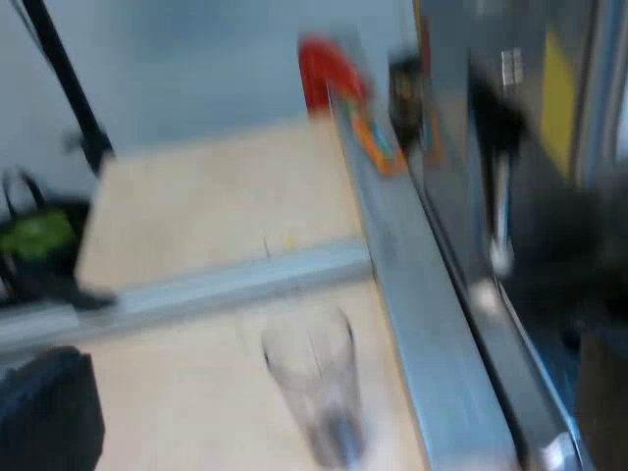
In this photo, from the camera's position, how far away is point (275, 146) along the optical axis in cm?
67.5

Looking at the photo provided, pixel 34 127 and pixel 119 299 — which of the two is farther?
pixel 34 127

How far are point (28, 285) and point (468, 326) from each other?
0.36 meters

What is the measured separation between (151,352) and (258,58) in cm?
83.4

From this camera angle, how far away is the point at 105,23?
1120 mm

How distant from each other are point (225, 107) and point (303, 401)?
40.55 inches

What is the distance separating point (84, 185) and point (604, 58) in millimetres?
1331

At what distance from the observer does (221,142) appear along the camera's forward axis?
699mm

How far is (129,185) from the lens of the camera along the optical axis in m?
0.67

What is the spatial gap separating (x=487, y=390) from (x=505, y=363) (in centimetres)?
2.2

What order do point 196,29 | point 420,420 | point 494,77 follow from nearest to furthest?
point 494,77, point 420,420, point 196,29

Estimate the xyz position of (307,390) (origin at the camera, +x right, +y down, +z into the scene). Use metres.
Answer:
(-0.007, 0.073, 0.311)

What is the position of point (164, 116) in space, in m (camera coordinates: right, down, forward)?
(-0.333, -0.284, 1.265)

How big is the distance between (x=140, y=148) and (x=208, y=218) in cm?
78.4

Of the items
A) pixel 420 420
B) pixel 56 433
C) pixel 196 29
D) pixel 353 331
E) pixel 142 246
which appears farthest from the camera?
pixel 196 29

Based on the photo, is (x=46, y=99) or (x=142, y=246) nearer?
(x=142, y=246)

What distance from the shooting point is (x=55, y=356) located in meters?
0.11

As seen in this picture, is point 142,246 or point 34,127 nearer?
point 142,246

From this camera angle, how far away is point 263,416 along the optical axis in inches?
17.18

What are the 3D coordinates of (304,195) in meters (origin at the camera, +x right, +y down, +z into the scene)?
(-0.018, -0.056, 0.605)

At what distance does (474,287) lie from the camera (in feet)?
1.36

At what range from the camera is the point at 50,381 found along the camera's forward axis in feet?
0.33

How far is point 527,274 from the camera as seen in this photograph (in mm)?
413
